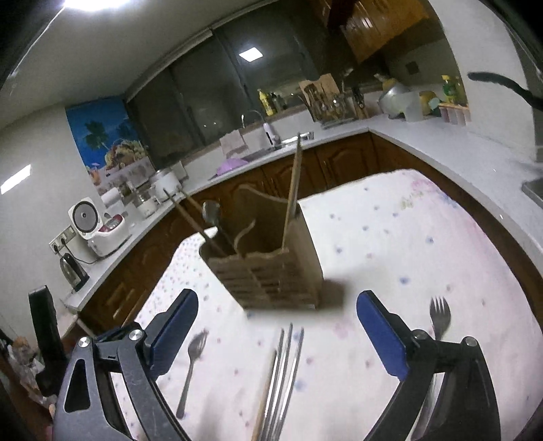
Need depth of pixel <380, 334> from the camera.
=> 7.8 centimeters or so.
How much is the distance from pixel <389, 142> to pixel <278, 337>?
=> About 86.8 centimeters, straight-line.
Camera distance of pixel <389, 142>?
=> Its depth is about 74.5 centimeters.
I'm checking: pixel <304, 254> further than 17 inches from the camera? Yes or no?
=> no
